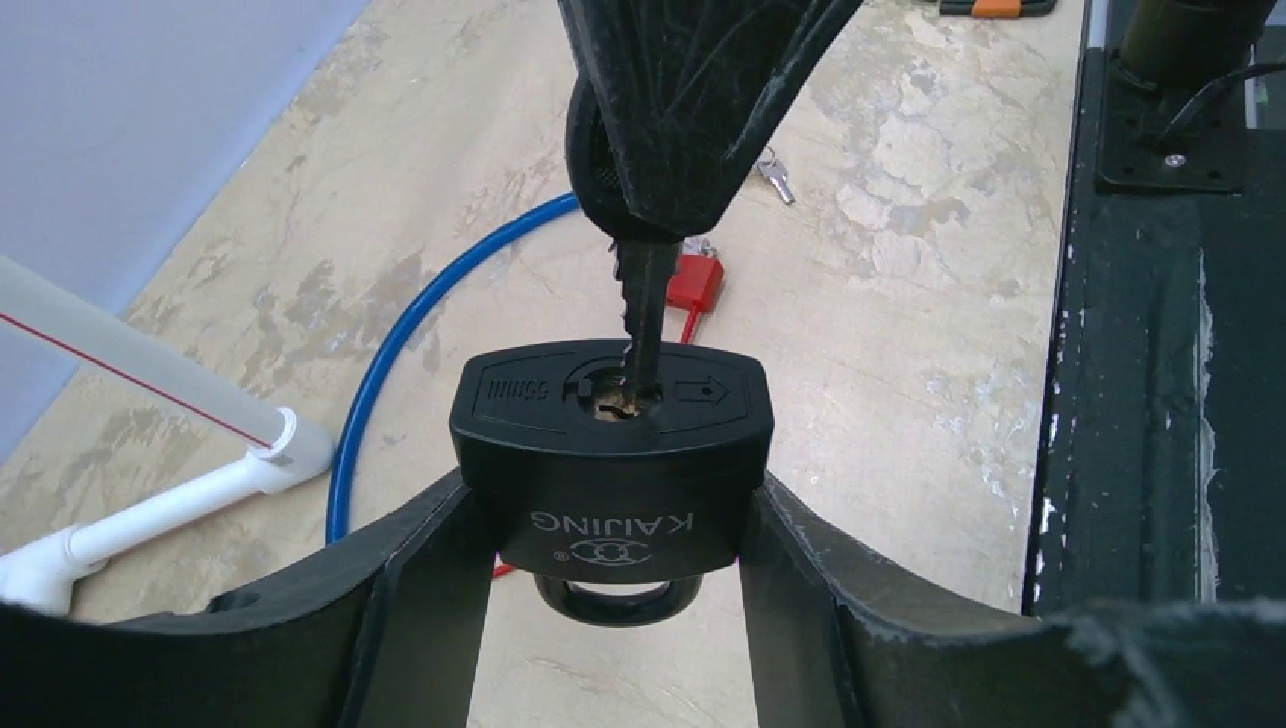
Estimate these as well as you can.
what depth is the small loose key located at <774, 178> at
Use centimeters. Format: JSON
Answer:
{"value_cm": 44.9}
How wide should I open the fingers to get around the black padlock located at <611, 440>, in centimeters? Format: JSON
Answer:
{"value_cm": 5.4}
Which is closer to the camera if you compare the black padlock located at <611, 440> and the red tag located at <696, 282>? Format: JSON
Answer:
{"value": "black padlock"}
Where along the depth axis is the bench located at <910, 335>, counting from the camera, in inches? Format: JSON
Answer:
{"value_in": 14.6}
